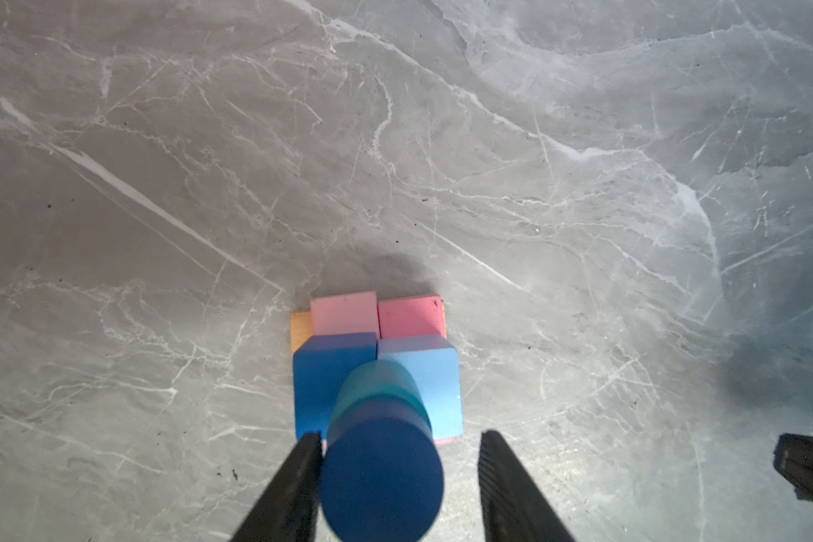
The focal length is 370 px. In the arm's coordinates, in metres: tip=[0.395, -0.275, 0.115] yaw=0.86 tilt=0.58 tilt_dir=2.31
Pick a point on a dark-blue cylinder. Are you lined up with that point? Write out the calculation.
Dark-blue cylinder: at (381, 490)
Where the gripper would land: (398, 456)
Offset right in the picture ≈ -0.005 m
Offset up in the picture ≈ -0.004 m
Picture right, in the arm's axes = (cos(yaw), sin(yaw)) = (cos(0.86), sin(0.86)) = (0.652, 0.758)
Picture up, in the arm's axes = (-sin(yaw), cos(yaw)) = (-0.758, 0.652)
Move = offset right × picture right + offset up × picture up = -0.005 × (0.652, 0.758) + (-0.004) × (-0.758, 0.652) = (0.000, -0.006) m
New position = tip + move = (0.395, -0.275) + (0.000, -0.006) = (0.395, -0.281) m
Length of the move = √(0.000² + (-0.006)²) = 0.006 m
Lined up (within 0.02 m)? 0.006 < 0.02, so yes
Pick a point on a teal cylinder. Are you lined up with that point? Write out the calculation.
Teal cylinder: at (378, 381)
Where the gripper would land: (398, 456)
Offset right in the picture ≈ -0.005 m
Offset up in the picture ≈ 0.015 m
Picture right, in the arm's axes = (cos(yaw), sin(yaw)) = (cos(0.86), sin(0.86)) = (0.652, 0.758)
Picture up, in the arm's axes = (-sin(yaw), cos(yaw)) = (-0.758, 0.652)
Move = offset right × picture right + offset up × picture up = -0.005 × (0.652, 0.758) + 0.015 × (-0.758, 0.652) = (-0.015, 0.006) m
New position = tip + move = (0.395, -0.275) + (-0.015, 0.006) = (0.380, -0.269) m
Length of the move = √((-0.015)² + 0.006²) = 0.016 m
Lined up (within 0.02 m)? 0.016 < 0.02, so yes
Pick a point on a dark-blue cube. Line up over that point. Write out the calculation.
Dark-blue cube: at (322, 381)
Where the gripper would land: (398, 456)
Offset right in the picture ≈ -0.023 m
Offset up in the picture ≈ 0.009 m
Picture right, in the arm's axes = (cos(yaw), sin(yaw)) = (cos(0.86), sin(0.86)) = (0.652, 0.758)
Picture up, in the arm's axes = (-sin(yaw), cos(yaw)) = (-0.758, 0.652)
Move = offset right × picture right + offset up × picture up = -0.023 × (0.652, 0.758) + 0.009 × (-0.758, 0.652) = (-0.022, -0.012) m
New position = tip + move = (0.395, -0.275) + (-0.022, -0.012) = (0.373, -0.287) m
Length of the move = √((-0.022)² + (-0.012)²) = 0.025 m
Lined up before the move (within 0.02 m)? 0.025 ≥ 0.02, so no
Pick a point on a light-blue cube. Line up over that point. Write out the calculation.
Light-blue cube: at (439, 376)
Where the gripper would land: (398, 456)
Offset right in the picture ≈ 0.018 m
Offset up in the picture ≈ 0.010 m
Picture right, in the arm's axes = (cos(yaw), sin(yaw)) = (cos(0.86), sin(0.86)) = (0.652, 0.758)
Picture up, in the arm's axes = (-sin(yaw), cos(yaw)) = (-0.758, 0.652)
Move = offset right × picture right + offset up × picture up = 0.018 × (0.652, 0.758) + 0.010 × (-0.758, 0.652) = (0.004, 0.020) m
New position = tip + move = (0.395, -0.275) + (0.004, 0.020) = (0.399, -0.255) m
Length of the move = √(0.004² + 0.020²) = 0.02040 m
Lined up before the move (within 0.02 m)? 0.02040 ≥ 0.02, so no
